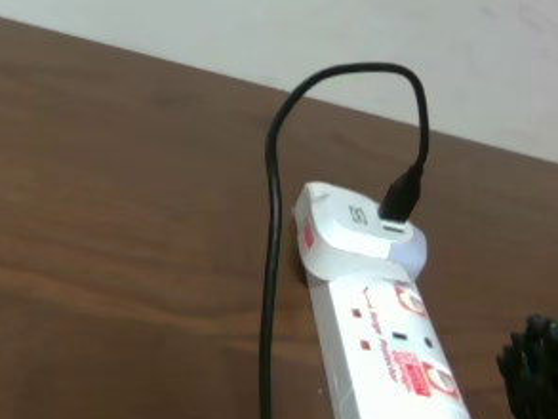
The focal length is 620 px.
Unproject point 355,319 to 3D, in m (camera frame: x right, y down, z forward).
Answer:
(0.039, 0.057, 0.343)

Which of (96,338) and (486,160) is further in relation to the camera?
(486,160)

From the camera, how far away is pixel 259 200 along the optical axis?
452 mm

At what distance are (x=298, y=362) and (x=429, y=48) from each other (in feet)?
1.29

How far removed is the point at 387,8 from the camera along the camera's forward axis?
593mm

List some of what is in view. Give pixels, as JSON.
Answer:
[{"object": "charger cable", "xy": [267, 292]}]

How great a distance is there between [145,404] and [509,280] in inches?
11.69

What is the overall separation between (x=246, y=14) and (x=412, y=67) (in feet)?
0.58

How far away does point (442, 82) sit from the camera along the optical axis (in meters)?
0.65

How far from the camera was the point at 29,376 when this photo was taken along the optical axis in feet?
0.90

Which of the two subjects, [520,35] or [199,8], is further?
[520,35]

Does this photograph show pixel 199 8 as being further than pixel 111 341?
Yes

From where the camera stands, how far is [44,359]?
0.28 meters

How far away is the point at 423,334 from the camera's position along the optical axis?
35.0 cm

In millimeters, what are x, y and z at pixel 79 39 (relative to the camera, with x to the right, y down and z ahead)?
(-197, -168, 579)

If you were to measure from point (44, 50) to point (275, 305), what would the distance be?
13.27 inches

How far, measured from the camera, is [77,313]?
1.024ft

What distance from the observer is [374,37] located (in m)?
0.61
